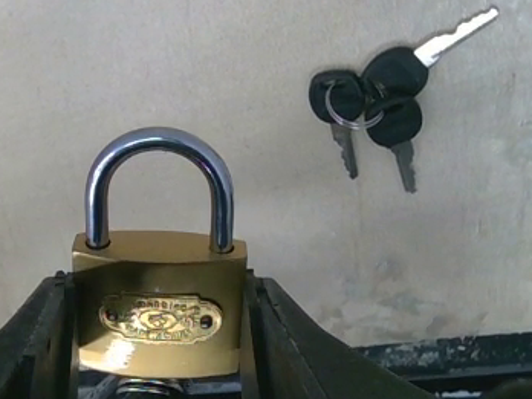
Operator: A laser rangefinder at the camera fires one pulse that strikes both the steel shackle and the key blade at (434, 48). Does the reflection off the steel shackle come back earlier?
Robot: yes
Operator: Turn this photo 90° to the right: does the brass padlock end up below or above the key blade?
Robot: above
Operator: If someone looks at this photo as it is, which side, right or left, should they search for the steel shackle?
Robot: left
Operator: If you sort the key blade and the brass padlock by x ascending, which is at index 0, the brass padlock or the key blade?
Robot: the brass padlock
Operator: Is the claim 'the steel shackle is nearer the camera than the key blade' true?
Robot: yes
Operator: Trimming the picture strip by strip from its bottom, does the brass padlock survive longer than the key blade?
Robot: no
